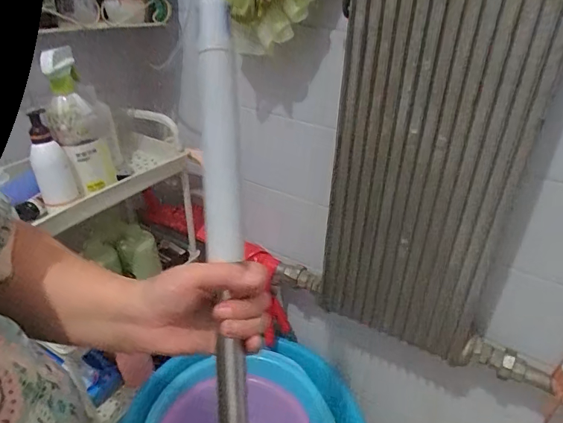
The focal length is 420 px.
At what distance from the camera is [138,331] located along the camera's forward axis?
0.335 metres

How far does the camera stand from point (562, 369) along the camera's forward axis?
1.917 ft

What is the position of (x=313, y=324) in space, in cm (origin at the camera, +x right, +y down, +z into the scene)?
(6.9, 24.8, 93.0)

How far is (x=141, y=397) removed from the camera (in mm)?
884

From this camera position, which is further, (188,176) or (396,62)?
(188,176)

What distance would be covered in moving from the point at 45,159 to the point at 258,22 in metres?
0.364

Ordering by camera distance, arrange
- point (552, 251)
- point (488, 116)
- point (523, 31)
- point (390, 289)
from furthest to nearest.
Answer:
point (390, 289), point (552, 251), point (488, 116), point (523, 31)

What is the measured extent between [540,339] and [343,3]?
58.5 cm

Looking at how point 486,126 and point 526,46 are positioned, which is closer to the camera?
point 526,46

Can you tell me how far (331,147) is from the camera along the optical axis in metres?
0.710

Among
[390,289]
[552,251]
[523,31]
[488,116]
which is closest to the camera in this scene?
[523,31]

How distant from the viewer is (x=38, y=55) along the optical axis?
22.58 inches

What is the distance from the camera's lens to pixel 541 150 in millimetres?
514

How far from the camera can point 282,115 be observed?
74.4 centimetres

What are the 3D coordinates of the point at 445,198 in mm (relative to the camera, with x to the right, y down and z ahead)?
(225, -18, 581)

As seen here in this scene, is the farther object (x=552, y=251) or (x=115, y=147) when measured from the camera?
(x=115, y=147)

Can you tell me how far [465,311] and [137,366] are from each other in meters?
0.669

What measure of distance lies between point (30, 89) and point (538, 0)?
62.2 cm

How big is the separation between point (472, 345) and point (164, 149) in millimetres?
619

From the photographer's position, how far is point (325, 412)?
0.816m

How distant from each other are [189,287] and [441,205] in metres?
0.403

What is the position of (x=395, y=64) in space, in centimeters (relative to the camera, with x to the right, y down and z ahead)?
(13.1, -16.9, 48.8)

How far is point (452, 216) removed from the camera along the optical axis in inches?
23.10
